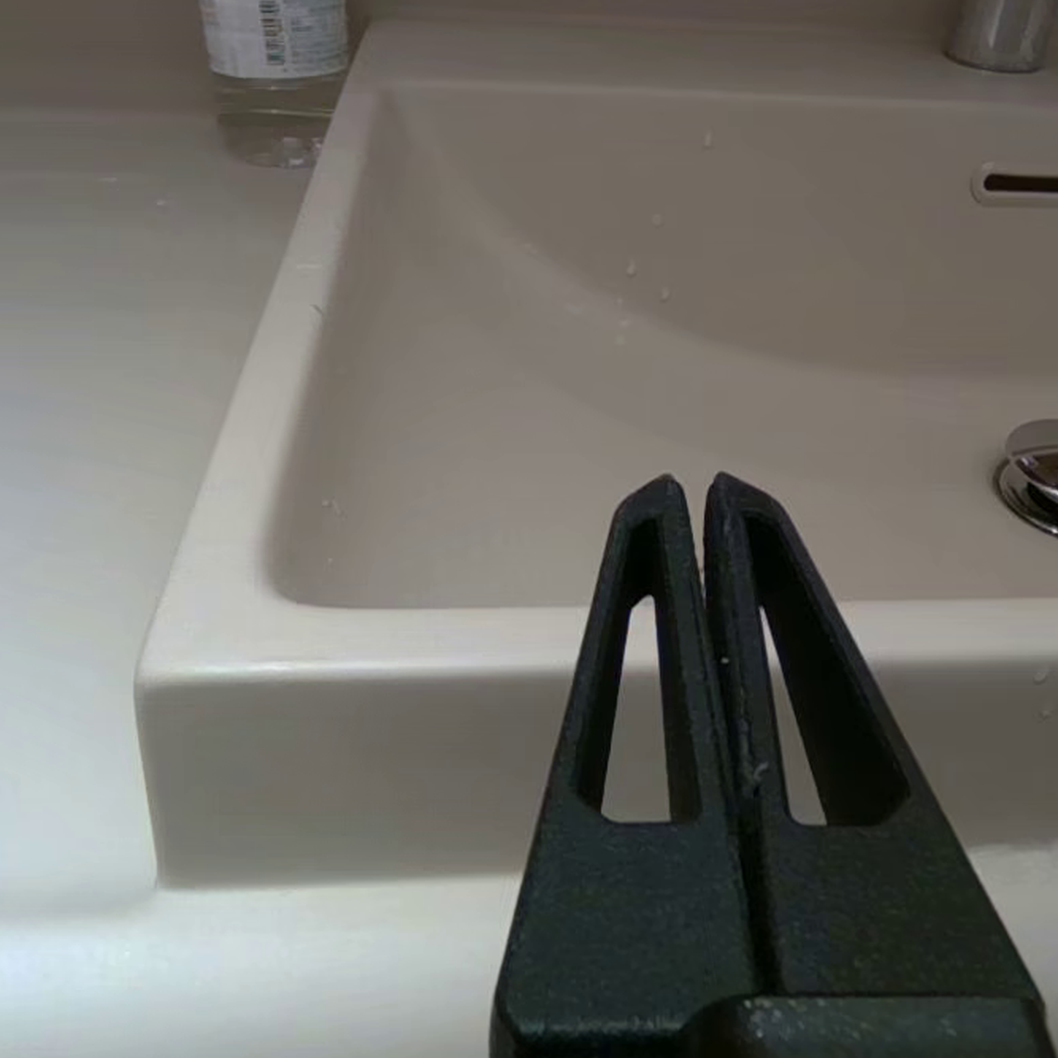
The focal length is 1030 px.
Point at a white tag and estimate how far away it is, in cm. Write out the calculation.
Pixel: (273, 48)
Edges: (205, 26), (346, 26)
Apparent size = 346 - 205 = 141 px
Actual size ≈ 6.1 cm
Depth = focal length * actual size / apparent size = 1030 * 6.1 / 141 = 44.6 cm
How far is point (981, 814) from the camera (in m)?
0.21
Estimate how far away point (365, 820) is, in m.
0.20
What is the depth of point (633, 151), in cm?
44.8
